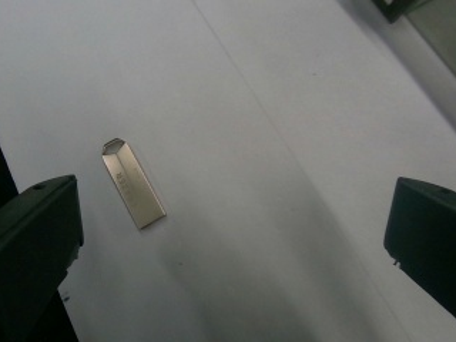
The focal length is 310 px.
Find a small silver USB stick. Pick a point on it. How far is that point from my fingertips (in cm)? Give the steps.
Where the fingertips would meet: pixel (227, 188), depth ≈ 11.2 cm
Small silver USB stick: pixel (134, 184), depth ≈ 13.0 cm
Forward = object depth − fingertip depth = 13.0 − 11.2 = 1.8 cm
Right of the fingertips ≈ -3.8 cm
Down from the fingertips ≈ -0.1 cm
Total distance = √(forward² + right² + down²) = √(1.8² + (-3.8)² + (-0.1)²) = 4.2 cm
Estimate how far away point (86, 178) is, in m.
0.132
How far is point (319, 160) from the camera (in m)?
0.128
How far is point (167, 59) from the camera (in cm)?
14.0
